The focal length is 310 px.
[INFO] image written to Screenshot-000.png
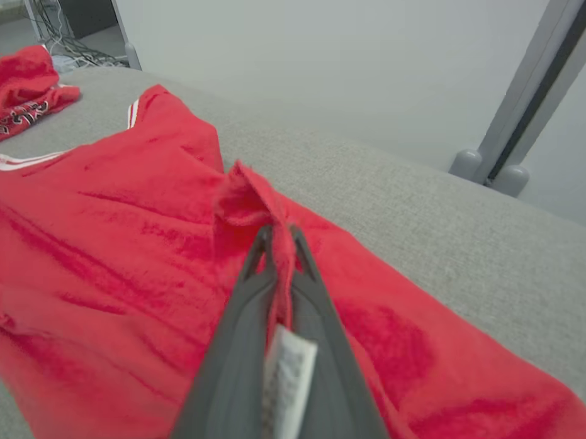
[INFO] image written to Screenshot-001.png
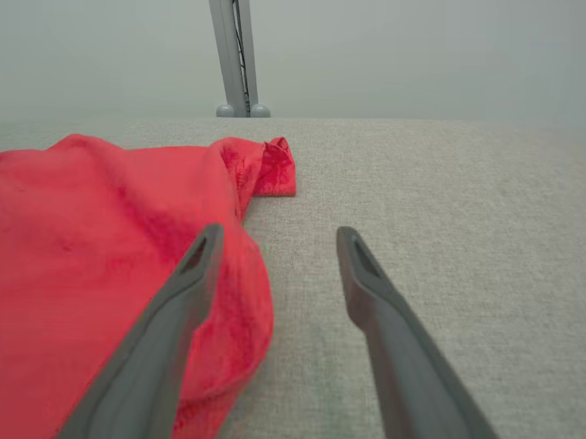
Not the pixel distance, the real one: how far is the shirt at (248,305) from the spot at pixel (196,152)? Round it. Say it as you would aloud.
Five inches.
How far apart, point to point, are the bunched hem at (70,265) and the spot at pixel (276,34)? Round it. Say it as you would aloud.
Nineteen inches.
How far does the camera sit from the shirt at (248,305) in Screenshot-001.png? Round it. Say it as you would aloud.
Six inches.
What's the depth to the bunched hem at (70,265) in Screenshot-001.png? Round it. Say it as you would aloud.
Seven inches.
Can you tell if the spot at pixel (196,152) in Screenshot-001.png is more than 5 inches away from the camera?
Yes.
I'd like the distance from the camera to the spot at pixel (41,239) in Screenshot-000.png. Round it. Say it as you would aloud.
Seven inches.
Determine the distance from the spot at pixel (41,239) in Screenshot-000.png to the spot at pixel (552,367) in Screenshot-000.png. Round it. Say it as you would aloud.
Eleven inches.
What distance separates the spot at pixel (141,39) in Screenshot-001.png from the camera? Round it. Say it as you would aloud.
Twenty-one inches.
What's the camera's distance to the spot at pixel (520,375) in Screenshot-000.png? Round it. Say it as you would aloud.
Five inches.
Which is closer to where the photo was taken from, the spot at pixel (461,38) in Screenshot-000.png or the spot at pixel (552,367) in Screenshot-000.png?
The spot at pixel (552,367) in Screenshot-000.png.
